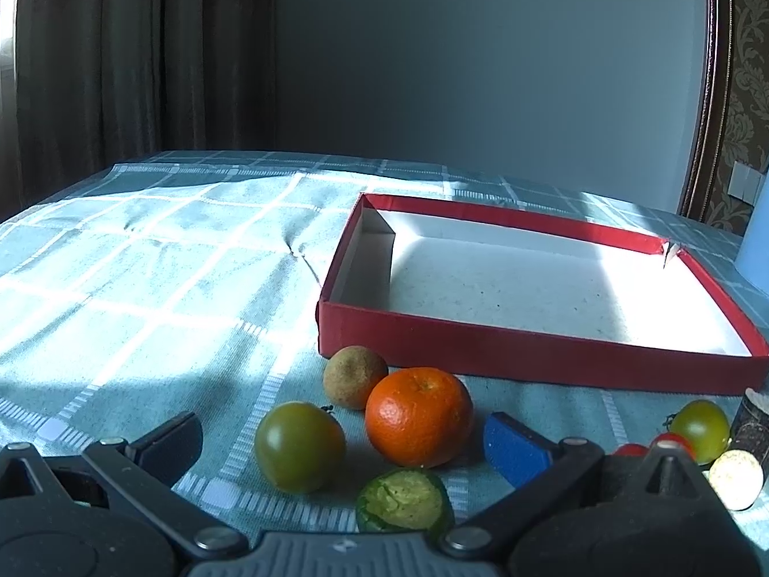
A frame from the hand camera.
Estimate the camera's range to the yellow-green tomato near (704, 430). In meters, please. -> 0.147 meters
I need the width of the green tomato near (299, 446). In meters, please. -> 0.034 meters
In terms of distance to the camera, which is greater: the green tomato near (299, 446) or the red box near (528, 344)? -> The red box
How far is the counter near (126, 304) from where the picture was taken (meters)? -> 0.256 meters
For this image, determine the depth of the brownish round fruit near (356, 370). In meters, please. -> 0.184 meters
